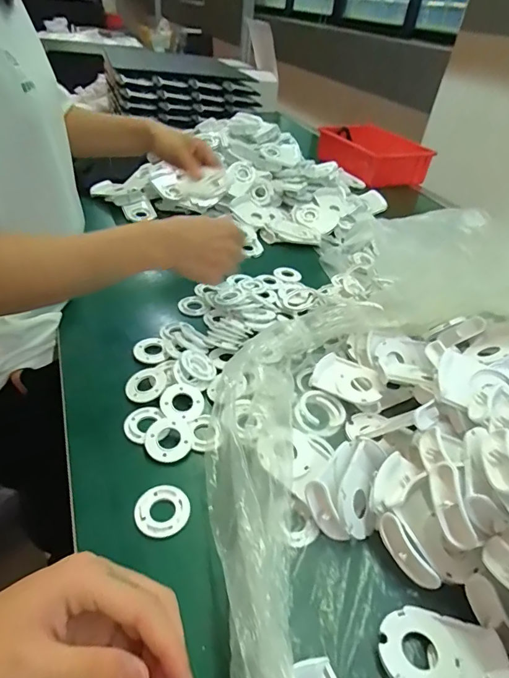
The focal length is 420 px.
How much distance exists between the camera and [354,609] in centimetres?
30.9

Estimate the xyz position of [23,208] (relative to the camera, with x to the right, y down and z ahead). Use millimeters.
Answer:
(-320, -180, 577)

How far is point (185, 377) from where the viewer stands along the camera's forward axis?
0.459 metres

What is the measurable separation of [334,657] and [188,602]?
10.8 centimetres

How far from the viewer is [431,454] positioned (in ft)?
1.140

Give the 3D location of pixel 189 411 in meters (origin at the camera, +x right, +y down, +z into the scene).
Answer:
(-0.067, 0.075, 0.430)

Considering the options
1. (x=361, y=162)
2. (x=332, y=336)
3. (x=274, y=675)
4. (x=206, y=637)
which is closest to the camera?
(x=274, y=675)

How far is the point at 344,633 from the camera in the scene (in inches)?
11.73

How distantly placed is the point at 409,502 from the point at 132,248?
13.47 inches

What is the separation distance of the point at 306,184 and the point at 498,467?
0.719 meters

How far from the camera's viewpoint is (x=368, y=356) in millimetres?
504

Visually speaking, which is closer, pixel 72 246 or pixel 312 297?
pixel 72 246

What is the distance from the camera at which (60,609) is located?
0.689ft

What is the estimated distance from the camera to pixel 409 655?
0.289 m

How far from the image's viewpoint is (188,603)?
30.3 cm

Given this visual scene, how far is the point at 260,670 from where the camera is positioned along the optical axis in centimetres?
23.9

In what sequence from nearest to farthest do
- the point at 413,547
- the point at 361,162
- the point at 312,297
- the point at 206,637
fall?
1. the point at 206,637
2. the point at 413,547
3. the point at 312,297
4. the point at 361,162

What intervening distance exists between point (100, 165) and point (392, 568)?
90.4cm

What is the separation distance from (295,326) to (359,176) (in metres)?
0.825

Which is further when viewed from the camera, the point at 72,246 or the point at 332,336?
the point at 332,336

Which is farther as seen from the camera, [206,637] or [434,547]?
[434,547]

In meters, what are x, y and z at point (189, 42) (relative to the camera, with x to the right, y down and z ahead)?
(-0.374, -1.698, 2.385)

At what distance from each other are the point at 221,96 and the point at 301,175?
438 mm
